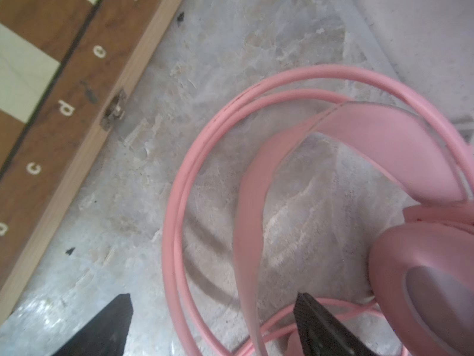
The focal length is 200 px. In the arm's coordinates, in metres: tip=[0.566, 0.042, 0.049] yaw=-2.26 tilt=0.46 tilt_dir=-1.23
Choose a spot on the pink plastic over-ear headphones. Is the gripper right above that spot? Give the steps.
Pink plastic over-ear headphones: pixel (445, 281)
Going straight down, the gripper lands at: (197, 267)
Gap right in the picture ~ 0.132 m
Gap up in the picture ~ 0.001 m
Picture right, in the arm's axes = (cos(yaw), sin(yaw)) = (cos(-2.26), sin(-2.26)) = (-0.636, -0.772)
Picture up, in the arm's axes = (-sin(yaw), cos(yaw)) = (0.772, -0.636)
Move = gap right * picture right + gap up * picture up = 0.132 * (-0.636, -0.772) + 0.001 * (0.772, -0.636) = (-0.083, -0.103) m
New position = tip + move = (0.566, 0.042) + (-0.083, -0.103) = (0.483, -0.061) m
Length of the move = sqrt((-0.083)**2 + (-0.103)**2) = 0.132 m
Lined up (within 0.02 m)? 0.132 >= 0.02, so no
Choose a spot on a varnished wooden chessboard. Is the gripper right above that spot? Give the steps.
Varnished wooden chessboard: pixel (38, 62)
Going straight down, the gripper lands at: (197, 267)
Gap right in the picture ~ -0.067 m
Gap up in the picture ~ 0.099 m
Picture right, in the arm's axes = (cos(yaw), sin(yaw)) = (cos(-2.26), sin(-2.26)) = (-0.636, -0.772)
Picture up, in the arm's axes = (-sin(yaw), cos(yaw)) = (0.772, -0.636)
Move = gap right * picture right + gap up * picture up = -0.067 * (-0.636, -0.772) + 0.099 * (0.772, -0.636) = (0.119, -0.011) m
New position = tip + move = (0.566, 0.042) + (0.119, -0.011) = (0.685, 0.031) m
Length of the move = sqrt(0.119**2 + (-0.011)**2) = 0.120 m
Lined up (within 0.02 m)? 0.120 >= 0.02, so no
